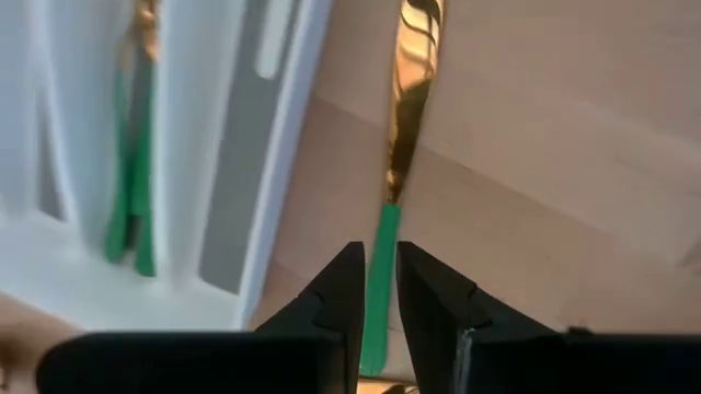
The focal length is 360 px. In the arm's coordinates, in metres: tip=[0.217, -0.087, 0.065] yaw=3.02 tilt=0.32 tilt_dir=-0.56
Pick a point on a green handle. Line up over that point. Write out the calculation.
Green handle: at (381, 263)
Going straight down, the gripper lands at: (413, 202)
Error right in the image ≈ -0.014 m
Error up in the image ≈ -0.034 m
Image right, in the arm's axes = (cos(yaw), sin(yaw)) = (cos(3.02), sin(3.02)) = (-0.993, 0.121)
Image up, in the arm's axes = (-sin(yaw), cos(yaw)) = (-0.121, -0.993)
Move = error right * image right + error up * image up = -0.014 * (-0.993, 0.121) + (-0.034) * (-0.121, -0.993) = (0.018, 0.032) m
Target = tip + move = (0.217, -0.087) + (0.018, 0.032) = (0.235, -0.055) m
Distance to move = sqrt(0.018^2 + 0.032^2) = 0.037 m
Lined up already (within 0.02 m)? 0.037 >= 0.02, so no
